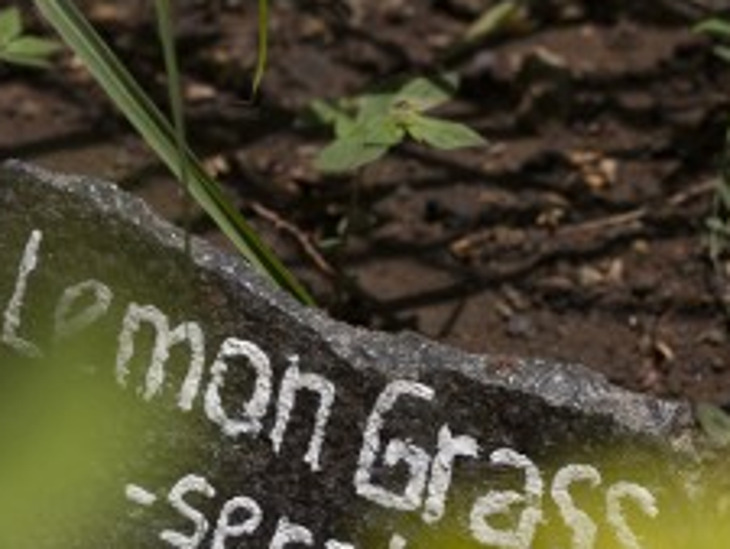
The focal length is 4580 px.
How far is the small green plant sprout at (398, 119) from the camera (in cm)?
137.6
